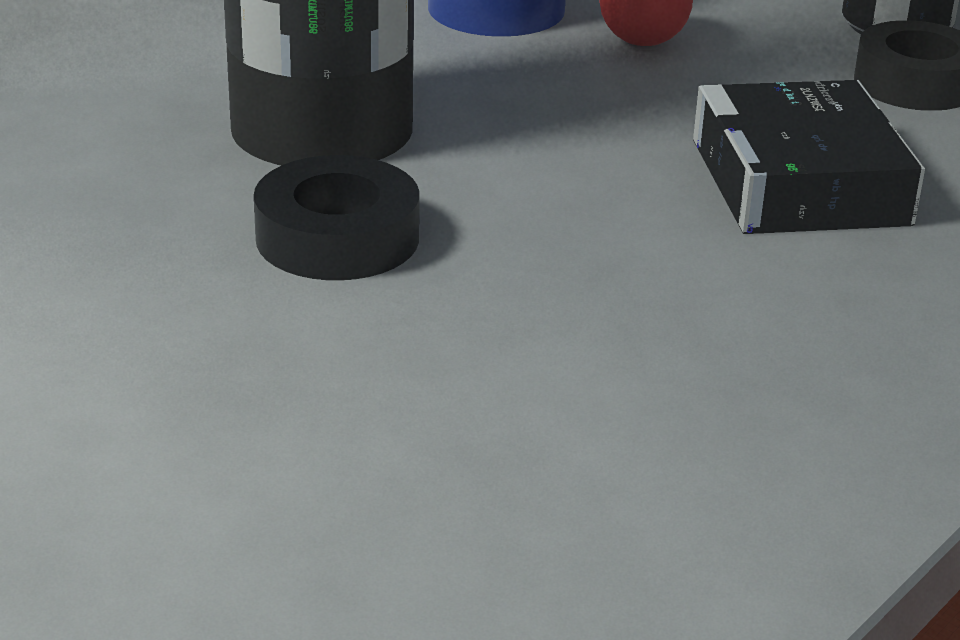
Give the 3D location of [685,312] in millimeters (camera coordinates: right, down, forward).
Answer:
(73, -3, 625)

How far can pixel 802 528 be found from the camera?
20.68 inches

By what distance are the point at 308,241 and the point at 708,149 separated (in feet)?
0.592

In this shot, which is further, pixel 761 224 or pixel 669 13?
pixel 669 13

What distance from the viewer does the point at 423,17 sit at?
0.838m

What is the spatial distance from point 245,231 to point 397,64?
0.096 metres

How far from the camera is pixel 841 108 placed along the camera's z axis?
70.7 centimetres

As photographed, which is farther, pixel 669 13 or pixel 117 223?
pixel 669 13

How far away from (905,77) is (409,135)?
21.8cm

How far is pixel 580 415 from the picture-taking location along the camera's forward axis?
57.0cm

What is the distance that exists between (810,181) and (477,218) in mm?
127

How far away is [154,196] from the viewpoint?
684 mm

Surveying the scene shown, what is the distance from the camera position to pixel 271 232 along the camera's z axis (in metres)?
0.636

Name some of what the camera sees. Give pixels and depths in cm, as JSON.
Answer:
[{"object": "box", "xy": [806, 157], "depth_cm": 67.1}]

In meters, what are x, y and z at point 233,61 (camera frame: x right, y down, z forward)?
(-0.098, -0.103, 0.702)

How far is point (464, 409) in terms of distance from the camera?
1.874 feet

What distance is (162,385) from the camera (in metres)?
0.577

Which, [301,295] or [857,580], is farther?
[301,295]
